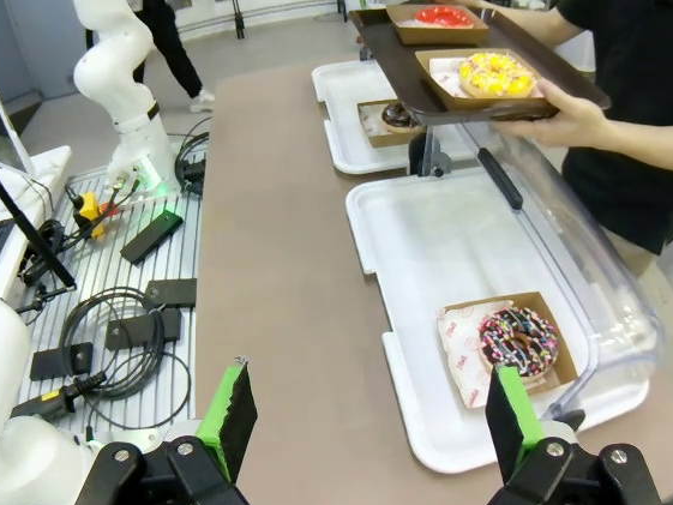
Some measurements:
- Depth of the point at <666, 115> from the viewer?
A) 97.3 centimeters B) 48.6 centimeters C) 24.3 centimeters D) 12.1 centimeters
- B) 48.6 centimeters
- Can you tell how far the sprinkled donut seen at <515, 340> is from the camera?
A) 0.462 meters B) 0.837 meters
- A) 0.462 meters
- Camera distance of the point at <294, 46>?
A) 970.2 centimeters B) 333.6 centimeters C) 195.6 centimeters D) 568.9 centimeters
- B) 333.6 centimeters
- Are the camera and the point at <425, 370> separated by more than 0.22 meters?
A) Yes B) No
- A) Yes
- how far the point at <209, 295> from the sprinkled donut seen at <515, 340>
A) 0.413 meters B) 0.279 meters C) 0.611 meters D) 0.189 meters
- A) 0.413 meters
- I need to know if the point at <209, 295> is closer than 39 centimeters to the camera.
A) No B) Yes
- A) No
